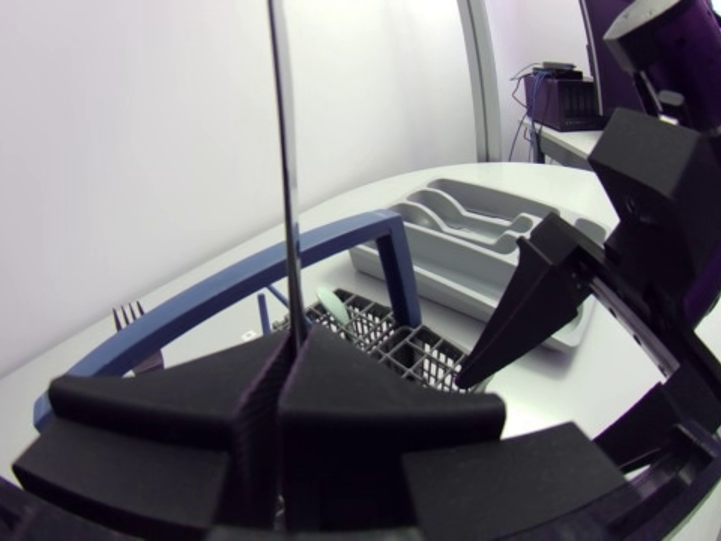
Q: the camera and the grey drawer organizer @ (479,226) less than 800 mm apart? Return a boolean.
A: true
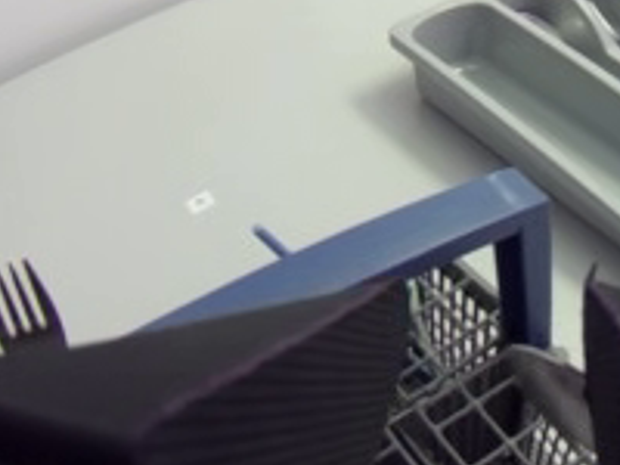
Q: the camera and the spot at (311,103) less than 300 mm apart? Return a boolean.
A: false
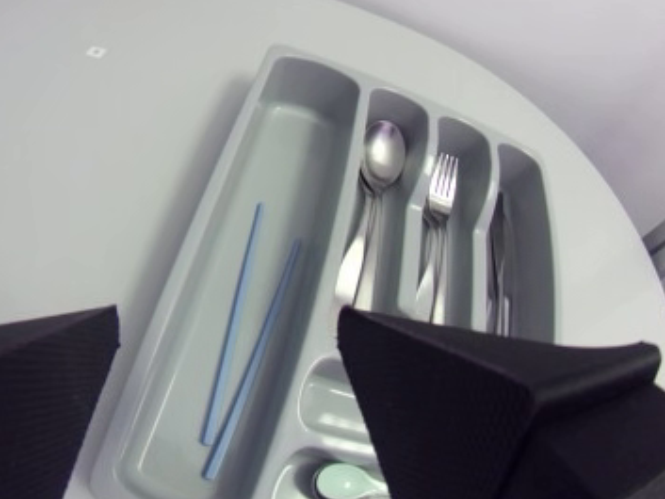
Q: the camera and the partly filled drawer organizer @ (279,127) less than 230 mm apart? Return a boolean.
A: false
